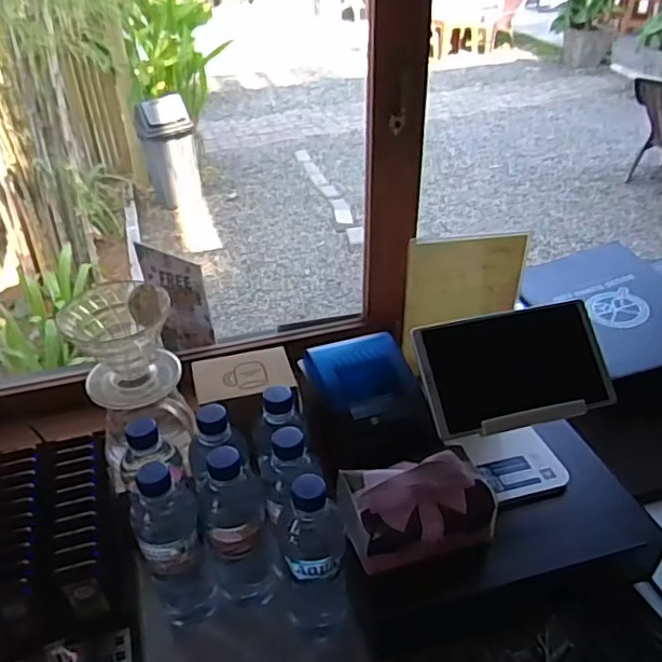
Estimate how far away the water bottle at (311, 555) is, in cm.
61.0
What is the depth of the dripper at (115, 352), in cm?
67.8
